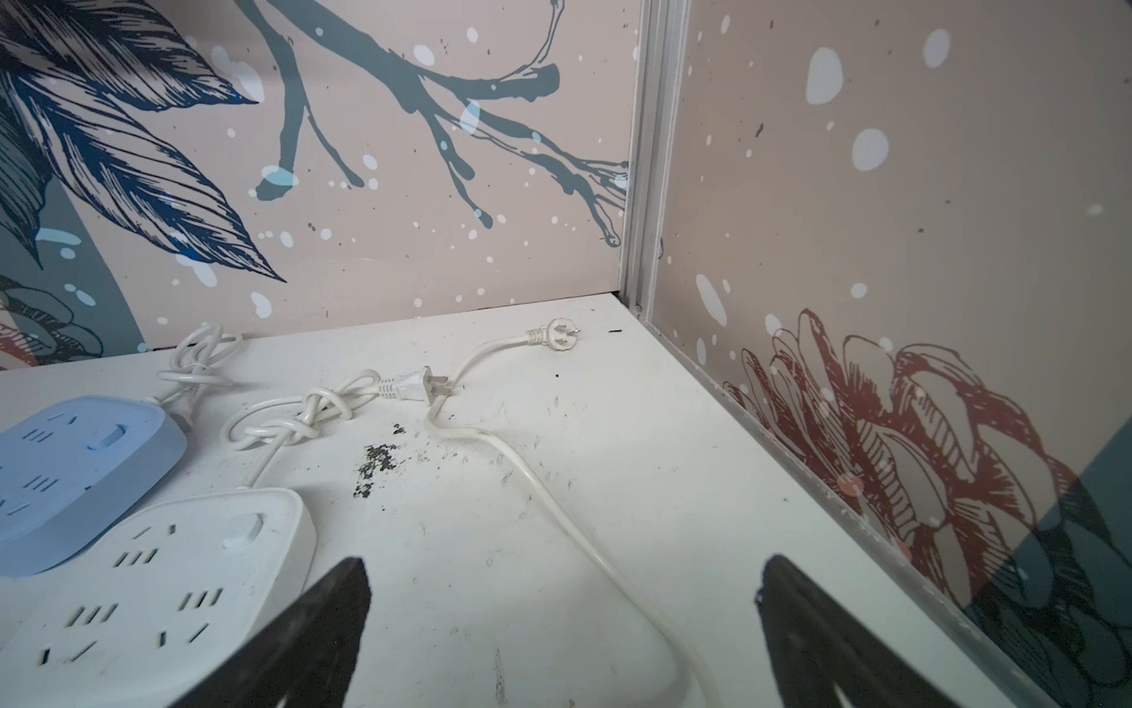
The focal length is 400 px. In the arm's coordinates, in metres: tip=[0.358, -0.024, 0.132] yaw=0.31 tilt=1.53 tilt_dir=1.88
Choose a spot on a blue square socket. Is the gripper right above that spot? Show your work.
Blue square socket: at (96, 448)
Where the gripper would land: below the image
Gap right in the image: about -0.280 m
Gap up in the image: about 0.126 m
Image right, in the arm's axes = (cos(yaw), sin(yaw)) = (cos(0.31), sin(0.31)) = (0.952, 0.305)
Image up, in the arm's axes = (-sin(yaw), cos(yaw)) = (-0.305, 0.952)
Move = gap right * image right + gap up * image up = -0.280 * (0.952, 0.305) + 0.126 * (-0.305, 0.952) = (-0.305, 0.035) m
Target = tip + move = (0.358, -0.024) + (-0.305, 0.035) = (0.053, 0.011) m
Length of the move = sqrt((-0.305)^2 + 0.035^2) = 0.307 m
Lined up (within 0.02 m)? 0.307 >= 0.02, so no
